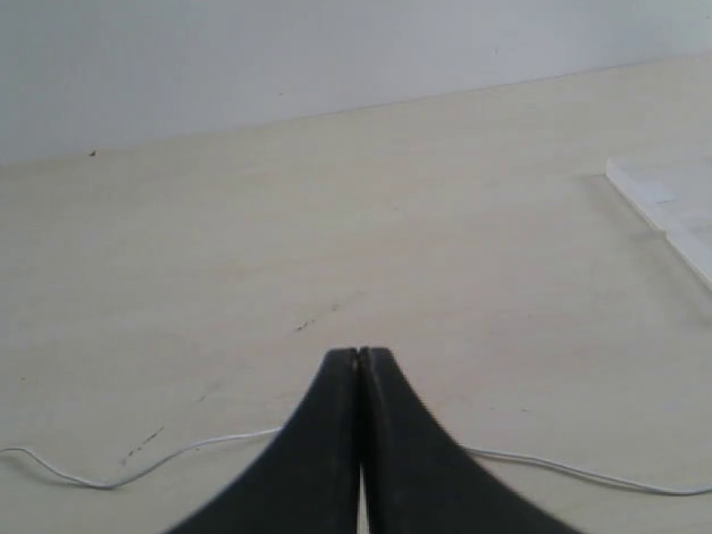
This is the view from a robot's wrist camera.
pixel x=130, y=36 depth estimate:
0.57 metres.
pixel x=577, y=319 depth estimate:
0.36 metres.
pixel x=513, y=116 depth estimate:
0.59 metres.
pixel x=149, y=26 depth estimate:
0.57 metres.
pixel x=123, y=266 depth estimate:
0.47 metres.
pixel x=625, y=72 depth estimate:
0.65 metres.
